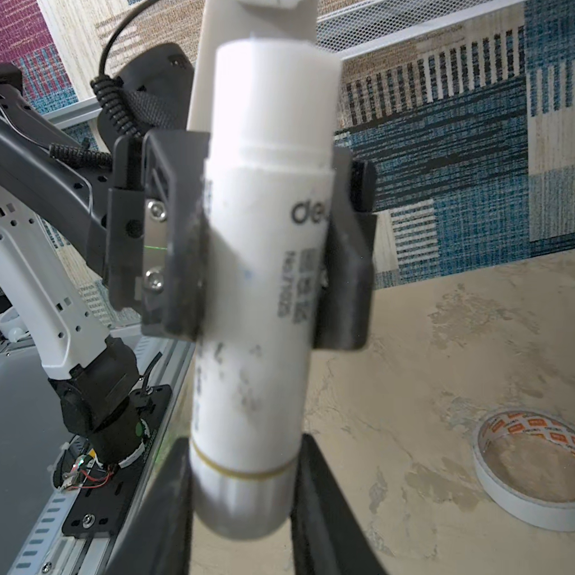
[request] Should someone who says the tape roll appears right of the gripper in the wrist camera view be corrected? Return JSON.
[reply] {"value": "no"}
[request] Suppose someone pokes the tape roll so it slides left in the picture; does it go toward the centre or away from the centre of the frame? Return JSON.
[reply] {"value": "toward the centre"}
